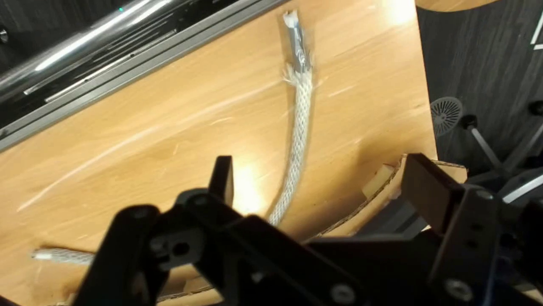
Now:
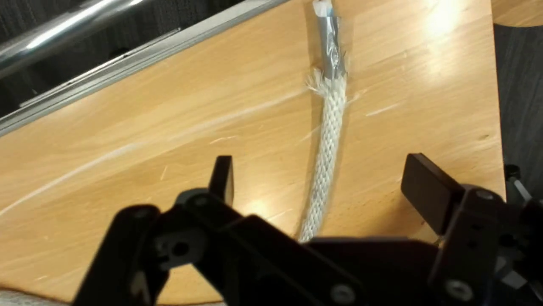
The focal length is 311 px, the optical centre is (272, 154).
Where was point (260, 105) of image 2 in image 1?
[248, 93]
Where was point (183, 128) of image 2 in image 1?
[189, 114]
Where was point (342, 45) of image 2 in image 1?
[307, 45]
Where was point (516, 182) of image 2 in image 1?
[473, 130]
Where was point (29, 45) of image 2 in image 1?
[60, 55]
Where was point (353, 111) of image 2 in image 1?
[318, 94]
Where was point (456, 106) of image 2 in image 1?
[395, 84]
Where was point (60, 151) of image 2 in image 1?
[92, 138]
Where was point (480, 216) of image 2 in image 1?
on the gripper
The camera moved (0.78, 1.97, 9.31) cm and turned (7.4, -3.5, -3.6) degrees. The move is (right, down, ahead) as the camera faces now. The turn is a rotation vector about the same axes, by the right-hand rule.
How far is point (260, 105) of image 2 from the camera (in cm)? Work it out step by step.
Same point in image 1: (248, 93)
Lens distortion: small
Without the rotation = (248, 93) rotated by (-7.4, 3.5, 3.6) degrees = (270, 133)
Parallax in y = 133 − 105 = 28 px
Pixels from centre = 133 − 154 = -21 px
Depth = (focal length × move down − pixels from centre × move ahead) / parallax = (311 × 1.97 − (-21) × 9.31) / 28 = (612.67 − (-195.51)) / 28 = 808.18 / 28 = 28.9 cm
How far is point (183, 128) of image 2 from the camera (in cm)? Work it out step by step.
Same point in image 1: (189, 114)
Lens distortion: small
Without the rotation = (189, 114) rotated by (-7.4, 3.5, 3.6) degrees = (211, 150)
Parallax in x = 211 − 183 = 28 px
Pixels from centre = 211 − 272 = -61 px
Depth = (focal length × move right − pixels from centre × move ahead) / parallax = (311 × 0.78 − (-61) × 9.31) / 28 = (242.58 − (-567.91)) / 28 = 810.49 / 28 = 28.9 cm
